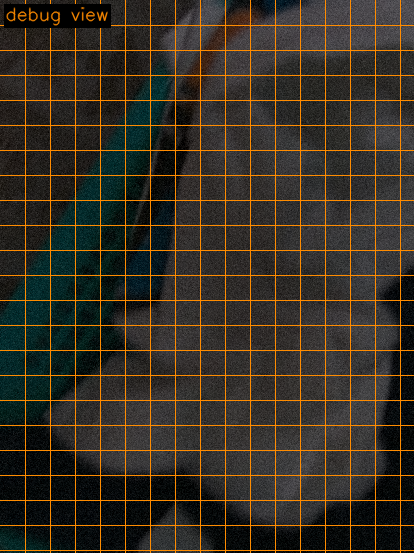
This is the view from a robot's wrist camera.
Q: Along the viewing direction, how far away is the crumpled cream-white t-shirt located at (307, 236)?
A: about 8 in
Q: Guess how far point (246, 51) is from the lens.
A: about 7 in
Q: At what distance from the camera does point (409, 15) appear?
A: about 7 in
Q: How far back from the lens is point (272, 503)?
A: about 10 in
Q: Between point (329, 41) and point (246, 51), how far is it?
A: about 1 in
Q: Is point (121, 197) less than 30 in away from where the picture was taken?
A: yes
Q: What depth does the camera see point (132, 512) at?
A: about 10 in
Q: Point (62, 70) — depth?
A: about 12 in
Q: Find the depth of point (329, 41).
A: about 7 in
